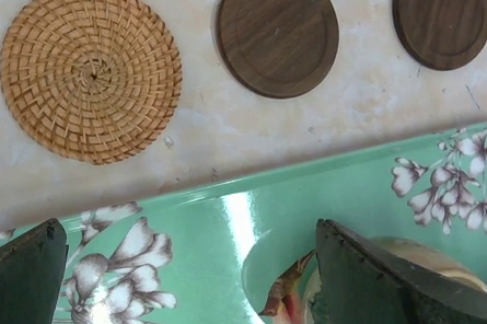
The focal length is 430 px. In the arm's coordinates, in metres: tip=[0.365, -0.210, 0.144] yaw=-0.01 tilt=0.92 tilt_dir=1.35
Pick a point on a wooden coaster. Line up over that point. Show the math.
Wooden coaster: pixel (276, 16)
Spot straight below the gripper: (144, 212)
Gap right in the picture ≈ 0.090 m
Gap up in the picture ≈ 0.129 m
Picture right, in the arm's axes = (cos(yaw), sin(yaw)) = (cos(-0.01), sin(-0.01)) = (1.000, -0.010)
Picture up, in the arm's axes = (-sin(yaw), cos(yaw)) = (0.010, 1.000)
Move = gap right * picture right + gap up * picture up = 0.090 * (1.000, -0.010) + 0.129 * (0.010, 1.000) = (0.091, 0.128) m
Goal = tip + move = (0.365, -0.210) + (0.091, 0.128) = (0.456, -0.082) m
Length of the move = sqrt(0.091^2 + 0.128^2) = 0.157 m
Lined up already (within 0.02 m)? 0.157 >= 0.02, so no
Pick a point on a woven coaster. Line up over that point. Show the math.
Woven coaster: pixel (91, 78)
Spot straight below the gripper: (144, 212)
Gap right in the picture ≈ -0.031 m
Gap up in the picture ≈ 0.081 m
Picture right, in the arm's axes = (cos(yaw), sin(yaw)) = (cos(-0.01), sin(-0.01)) = (1.000, -0.010)
Picture up, in the arm's axes = (-sin(yaw), cos(yaw)) = (0.010, 1.000)
Move = gap right * picture right + gap up * picture up = -0.031 * (1.000, -0.010) + 0.081 * (0.010, 1.000) = (-0.030, 0.081) m
Goal = tip + move = (0.365, -0.210) + (-0.030, 0.081) = (0.335, -0.129) m
Length of the move = sqrt((-0.030)^2 + 0.081^2) = 0.086 m
Lined up already (within 0.02 m)? 0.086 >= 0.02, so no
